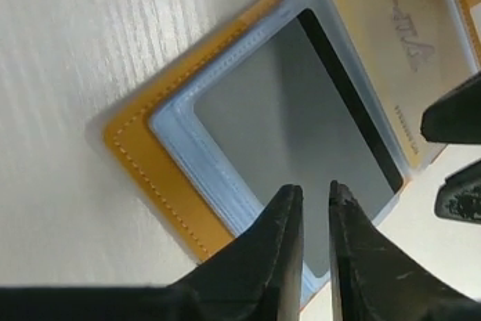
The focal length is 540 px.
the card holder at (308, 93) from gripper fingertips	53 mm
